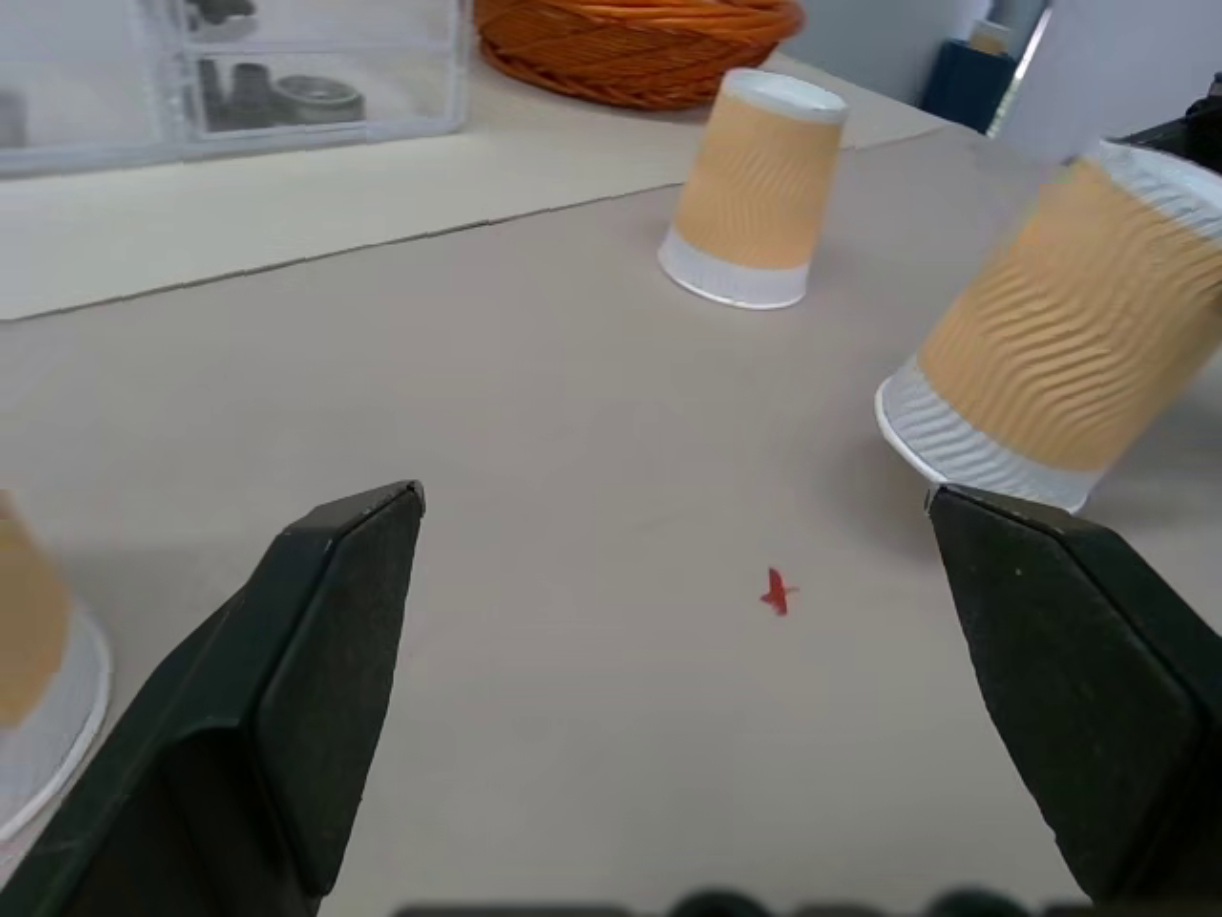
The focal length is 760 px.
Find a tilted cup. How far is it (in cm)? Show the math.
Location: (1070, 337)
Opposite edges: (990, 259), (1166, 403)
Span in pixels = √((1166 − 990)² + (403 − 259)²) = 227 px
Actual span ≈ 6.0 cm
Distance from the camera = focal length × actual span / span in pixels = 760 × 6.0 / 227 = 20.1 cm
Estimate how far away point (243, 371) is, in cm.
24.5
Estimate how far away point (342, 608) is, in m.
0.074
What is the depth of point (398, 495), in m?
0.094
